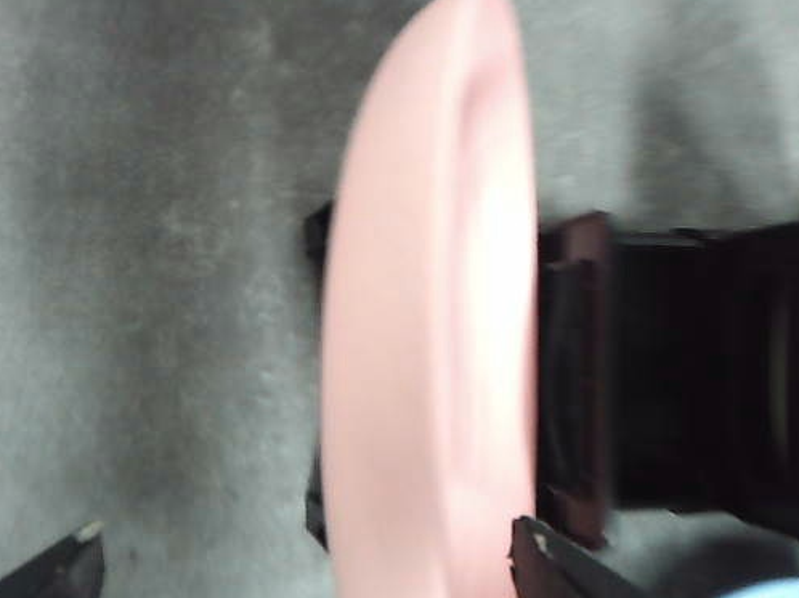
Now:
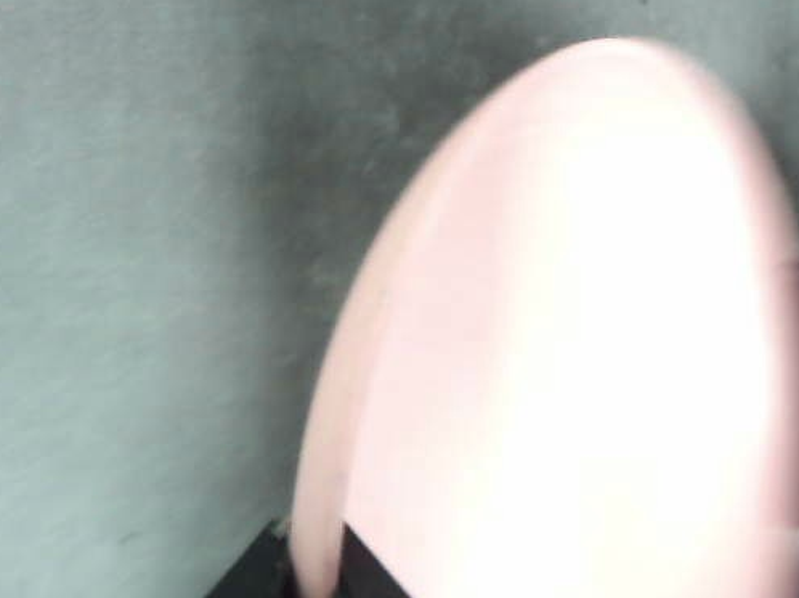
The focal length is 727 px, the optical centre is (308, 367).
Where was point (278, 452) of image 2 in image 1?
[123, 440]
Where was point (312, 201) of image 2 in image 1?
[168, 133]
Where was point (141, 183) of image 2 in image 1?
out of view
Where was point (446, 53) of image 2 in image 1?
out of view
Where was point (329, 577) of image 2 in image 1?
moved
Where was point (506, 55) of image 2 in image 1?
out of view
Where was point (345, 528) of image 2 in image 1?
moved
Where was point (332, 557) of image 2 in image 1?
moved
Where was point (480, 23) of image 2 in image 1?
out of view
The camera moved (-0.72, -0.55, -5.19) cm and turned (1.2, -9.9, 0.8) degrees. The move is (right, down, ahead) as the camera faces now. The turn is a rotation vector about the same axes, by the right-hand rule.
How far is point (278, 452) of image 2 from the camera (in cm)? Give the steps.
Same point in image 1: (123, 440)
Lens distortion: small
With the camera's turn undone = (123, 440) rotated by (-1.2, 9.9, -0.8) degrees = (253, 455)
Shift in x = 253 − 278 = -25 px
Pixels from centre = 253 − 308 = -55 px
Depth = (focal length × move right − pixels from centre × move ahead) ÷ shift = (727 × (-0.72) − (-55) × (-5.19)) ÷ (-25) = (-523.44 − 285.45) ÷ (-25) = -808.89 ÷ (-25) = 32.4 cm
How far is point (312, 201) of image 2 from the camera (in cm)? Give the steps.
Same point in image 1: (168, 133)
Lens distortion: small
With the camera's turn undone = (168, 133) rotated by (-1.2, 9.9, -0.8) degrees = (293, 155)
Shift in y = 155 − 201 = -46 px
Pixels from centre = 155 − 367 = -212 px
Depth = (focal length × move down − pixels from centre × move ahead) ÷ shift = (727 × (-0.55) − (-212) × (-5.19)) ÷ (-46) = (-399.85 − 1100.28) ÷ (-46) = -1500.13 ÷ (-46) = 32.6 cm
